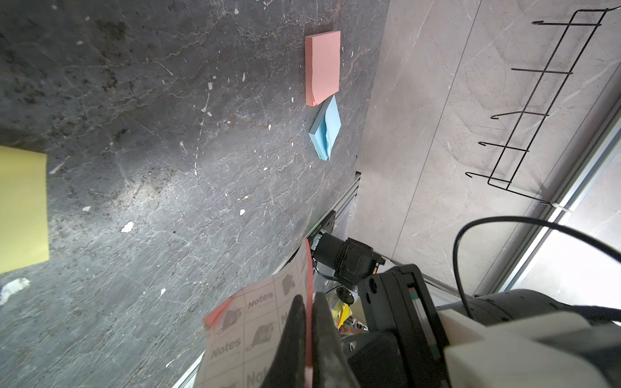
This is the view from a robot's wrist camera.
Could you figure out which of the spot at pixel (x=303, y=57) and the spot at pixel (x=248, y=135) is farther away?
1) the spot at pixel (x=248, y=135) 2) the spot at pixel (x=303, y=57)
2
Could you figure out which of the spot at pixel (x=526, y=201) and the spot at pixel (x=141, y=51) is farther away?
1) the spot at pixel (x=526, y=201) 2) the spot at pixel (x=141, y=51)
1
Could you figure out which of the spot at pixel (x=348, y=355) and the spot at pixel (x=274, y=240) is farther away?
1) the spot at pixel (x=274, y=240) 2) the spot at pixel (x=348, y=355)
1
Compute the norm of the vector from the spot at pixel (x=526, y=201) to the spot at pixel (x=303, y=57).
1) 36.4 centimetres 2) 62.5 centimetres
2
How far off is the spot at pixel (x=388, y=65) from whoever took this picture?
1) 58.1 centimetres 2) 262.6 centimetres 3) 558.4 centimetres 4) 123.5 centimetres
1
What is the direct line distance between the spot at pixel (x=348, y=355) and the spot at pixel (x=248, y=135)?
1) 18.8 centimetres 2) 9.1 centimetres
1
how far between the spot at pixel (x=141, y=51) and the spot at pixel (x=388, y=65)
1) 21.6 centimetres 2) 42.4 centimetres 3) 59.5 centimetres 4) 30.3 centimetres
3
